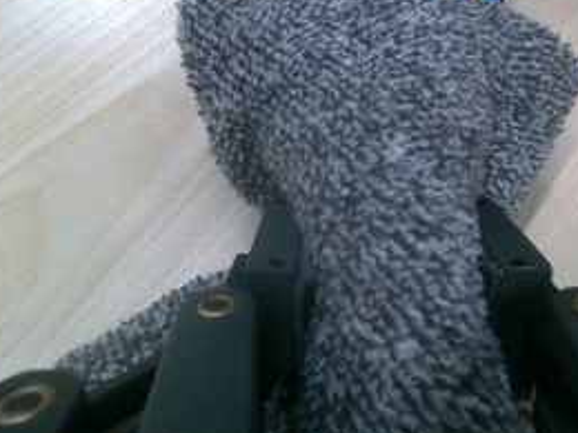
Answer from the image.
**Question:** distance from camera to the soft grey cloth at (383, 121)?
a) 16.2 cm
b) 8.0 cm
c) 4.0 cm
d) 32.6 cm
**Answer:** b

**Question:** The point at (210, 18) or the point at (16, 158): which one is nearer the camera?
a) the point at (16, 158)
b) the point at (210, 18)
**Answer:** b

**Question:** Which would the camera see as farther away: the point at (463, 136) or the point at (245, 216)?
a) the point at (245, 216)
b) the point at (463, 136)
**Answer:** a

